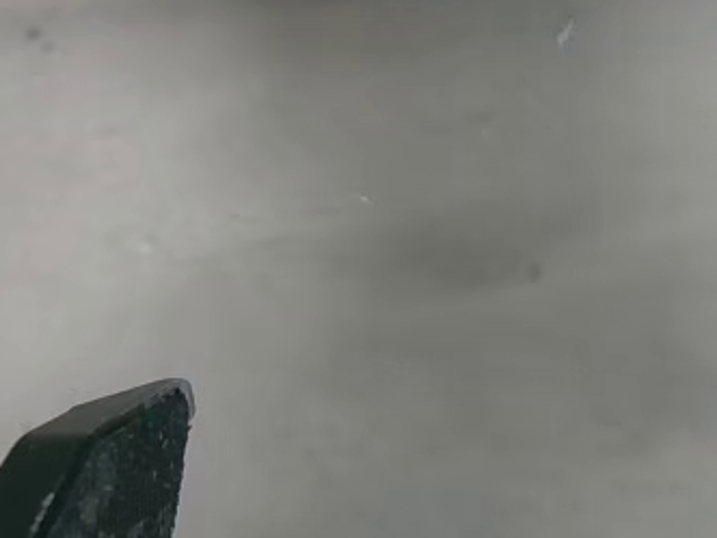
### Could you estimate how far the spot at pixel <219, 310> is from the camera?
about 14 centimetres

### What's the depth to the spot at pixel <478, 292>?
about 14 centimetres

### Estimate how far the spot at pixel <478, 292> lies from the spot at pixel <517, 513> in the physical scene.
about 4 centimetres

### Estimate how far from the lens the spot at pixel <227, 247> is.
about 14 centimetres

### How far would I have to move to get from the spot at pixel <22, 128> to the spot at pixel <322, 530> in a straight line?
about 8 centimetres

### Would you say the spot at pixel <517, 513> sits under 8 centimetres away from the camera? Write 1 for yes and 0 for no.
0

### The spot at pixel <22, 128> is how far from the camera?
about 14 centimetres

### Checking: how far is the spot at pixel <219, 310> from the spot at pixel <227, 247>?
about 1 centimetre

